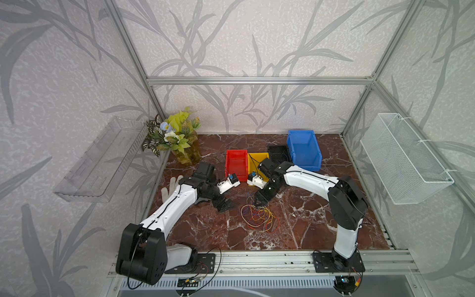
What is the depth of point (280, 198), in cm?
93.7
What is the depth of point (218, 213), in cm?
89.1
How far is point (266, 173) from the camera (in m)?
0.751
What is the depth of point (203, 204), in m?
0.920
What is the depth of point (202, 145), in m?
1.173
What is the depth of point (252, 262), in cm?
76.8
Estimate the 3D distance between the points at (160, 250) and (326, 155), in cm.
99.8
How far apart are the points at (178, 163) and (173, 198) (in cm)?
59.3
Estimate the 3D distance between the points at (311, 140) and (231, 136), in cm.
51.0
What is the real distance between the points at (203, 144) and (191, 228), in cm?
52.5
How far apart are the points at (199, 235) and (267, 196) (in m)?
0.363
